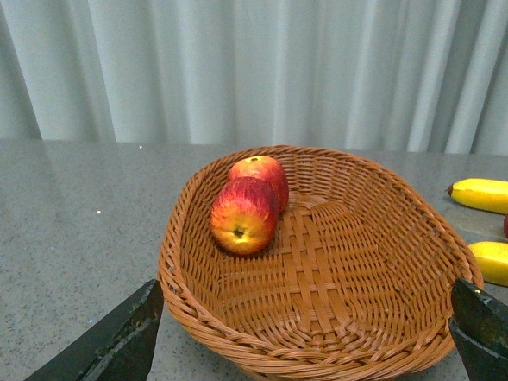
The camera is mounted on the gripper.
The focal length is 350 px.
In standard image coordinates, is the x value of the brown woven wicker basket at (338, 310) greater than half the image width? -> yes
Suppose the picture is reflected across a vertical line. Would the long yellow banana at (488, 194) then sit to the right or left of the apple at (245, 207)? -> left
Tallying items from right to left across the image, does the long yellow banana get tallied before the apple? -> yes
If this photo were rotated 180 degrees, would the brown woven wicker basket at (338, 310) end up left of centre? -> yes
